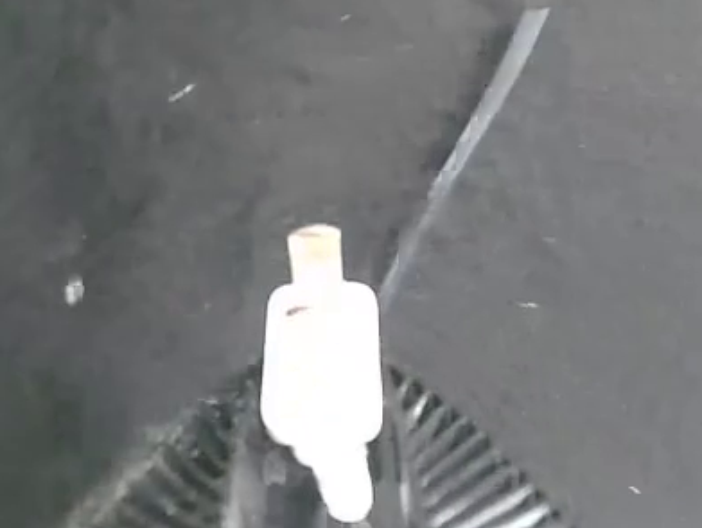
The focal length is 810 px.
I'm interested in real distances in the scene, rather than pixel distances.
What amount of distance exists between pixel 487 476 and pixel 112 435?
7.0cm

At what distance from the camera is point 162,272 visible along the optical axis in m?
0.141

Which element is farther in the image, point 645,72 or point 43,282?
point 645,72

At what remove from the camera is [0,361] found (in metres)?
0.129

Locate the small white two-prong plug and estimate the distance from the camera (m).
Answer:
(322, 367), 0.113 m

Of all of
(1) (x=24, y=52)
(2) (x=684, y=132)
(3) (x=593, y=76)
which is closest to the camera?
(1) (x=24, y=52)

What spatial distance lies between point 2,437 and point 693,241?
0.575ft

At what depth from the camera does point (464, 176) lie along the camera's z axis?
0.174 m

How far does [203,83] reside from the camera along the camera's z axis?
0.467 ft

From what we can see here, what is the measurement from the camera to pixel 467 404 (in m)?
0.180

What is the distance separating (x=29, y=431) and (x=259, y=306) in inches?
1.71

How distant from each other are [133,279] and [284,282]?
0.092ft

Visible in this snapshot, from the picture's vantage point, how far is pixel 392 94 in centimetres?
16.2

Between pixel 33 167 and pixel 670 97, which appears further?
pixel 670 97

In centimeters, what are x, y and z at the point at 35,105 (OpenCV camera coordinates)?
(-4.9, -2.4, 12.9)

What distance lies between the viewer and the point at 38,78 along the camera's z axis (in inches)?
5.07

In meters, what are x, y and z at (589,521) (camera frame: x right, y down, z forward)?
(0.061, 0.066, 0.205)

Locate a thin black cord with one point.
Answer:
(469, 124)

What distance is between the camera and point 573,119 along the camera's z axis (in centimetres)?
19.0
